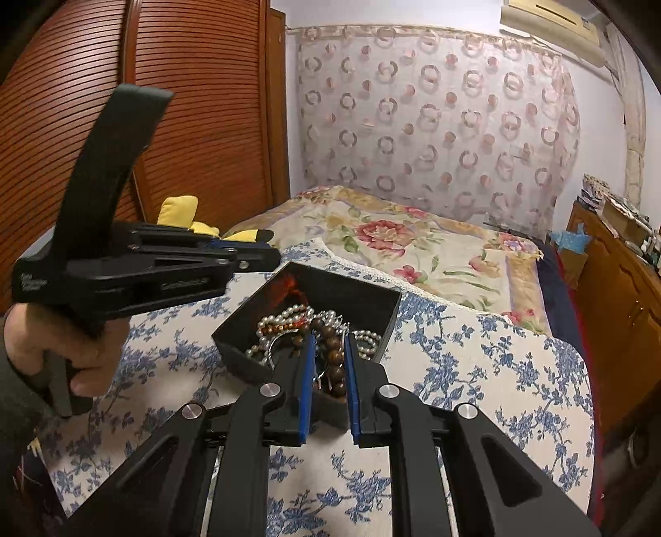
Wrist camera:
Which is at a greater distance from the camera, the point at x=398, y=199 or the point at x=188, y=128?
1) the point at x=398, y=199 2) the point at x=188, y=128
1
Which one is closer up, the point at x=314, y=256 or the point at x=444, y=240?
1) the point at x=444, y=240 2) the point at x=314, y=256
2
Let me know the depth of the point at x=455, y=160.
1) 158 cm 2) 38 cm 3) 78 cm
1
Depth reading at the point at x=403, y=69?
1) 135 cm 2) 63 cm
1
